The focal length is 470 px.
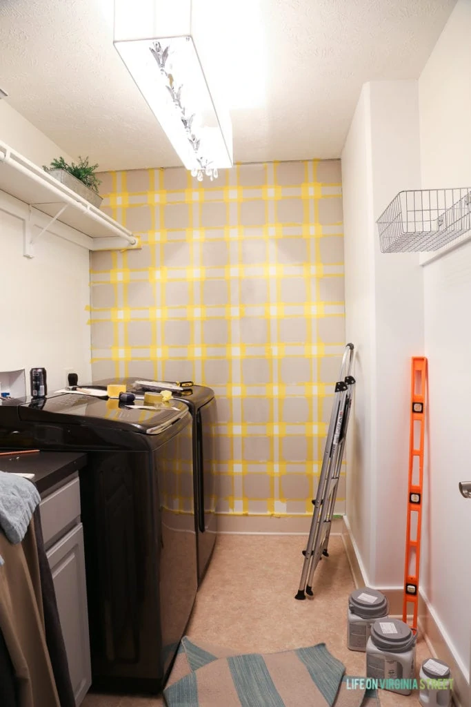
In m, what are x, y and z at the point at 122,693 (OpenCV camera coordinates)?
(-0.42, 1.25, 1.71)

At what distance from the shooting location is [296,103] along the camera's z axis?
241cm

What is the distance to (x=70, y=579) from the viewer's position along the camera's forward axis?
4.88ft

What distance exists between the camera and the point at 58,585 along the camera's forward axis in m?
1.41

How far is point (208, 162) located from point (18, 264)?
1.08 m

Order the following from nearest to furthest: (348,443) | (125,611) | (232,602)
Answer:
1. (125,611)
2. (232,602)
3. (348,443)

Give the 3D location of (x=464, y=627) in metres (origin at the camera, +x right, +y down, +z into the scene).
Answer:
(0.79, 0.95, 1.62)

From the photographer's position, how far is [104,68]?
2039mm

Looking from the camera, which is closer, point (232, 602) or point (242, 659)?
point (242, 659)

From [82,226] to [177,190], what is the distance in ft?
2.43

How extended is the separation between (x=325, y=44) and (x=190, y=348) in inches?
74.7

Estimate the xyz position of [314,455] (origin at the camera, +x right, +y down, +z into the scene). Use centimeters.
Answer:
(54, 69, 314)

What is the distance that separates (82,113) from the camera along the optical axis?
2428mm

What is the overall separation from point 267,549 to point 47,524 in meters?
1.92

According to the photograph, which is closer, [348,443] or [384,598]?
[384,598]

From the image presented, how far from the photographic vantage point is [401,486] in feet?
7.13

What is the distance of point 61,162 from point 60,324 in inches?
36.9

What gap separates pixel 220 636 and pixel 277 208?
2.51 meters

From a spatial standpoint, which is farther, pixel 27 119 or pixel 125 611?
pixel 27 119

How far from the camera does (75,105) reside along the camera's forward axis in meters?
2.34

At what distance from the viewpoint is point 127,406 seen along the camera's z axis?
1.96m

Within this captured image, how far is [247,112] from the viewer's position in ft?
8.14

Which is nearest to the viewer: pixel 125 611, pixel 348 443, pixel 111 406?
pixel 125 611
